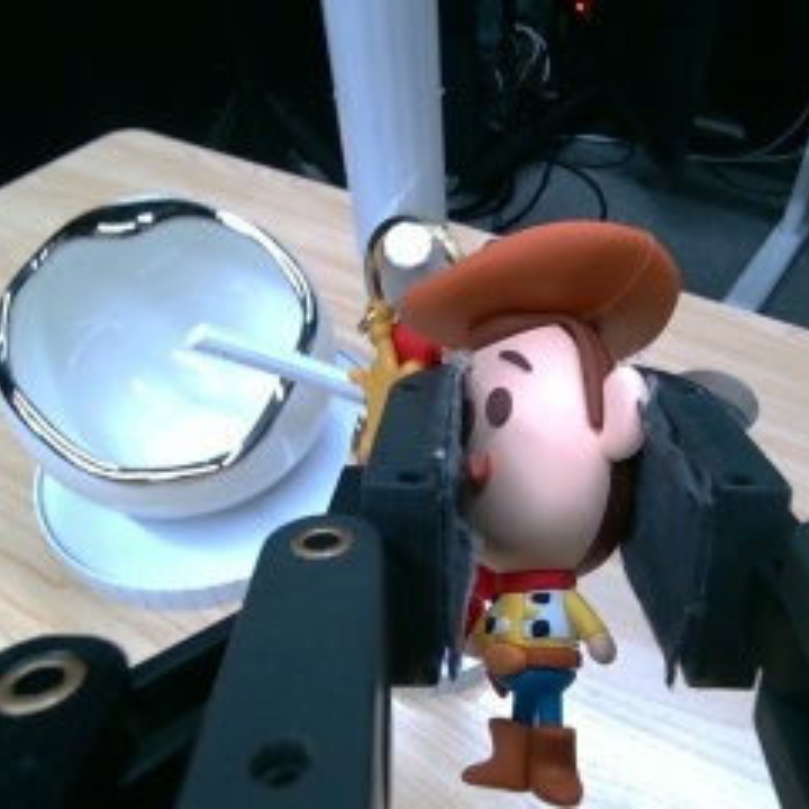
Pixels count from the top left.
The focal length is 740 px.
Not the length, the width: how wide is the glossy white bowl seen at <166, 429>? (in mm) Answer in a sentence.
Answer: The breadth of the glossy white bowl seen at <166, 429> is about 131 mm.
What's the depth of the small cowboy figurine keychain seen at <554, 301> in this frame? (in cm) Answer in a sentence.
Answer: The z-distance from the camera to the small cowboy figurine keychain seen at <554, 301> is 9.8 cm.
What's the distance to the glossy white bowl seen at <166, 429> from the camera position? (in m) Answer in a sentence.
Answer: Relative to the camera, the glossy white bowl seen at <166, 429> sits at a depth of 0.344 m.
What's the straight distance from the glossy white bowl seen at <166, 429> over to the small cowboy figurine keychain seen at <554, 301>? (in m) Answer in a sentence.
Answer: The small cowboy figurine keychain seen at <554, 301> lies at a distance from the glossy white bowl seen at <166, 429> of about 0.293 m.
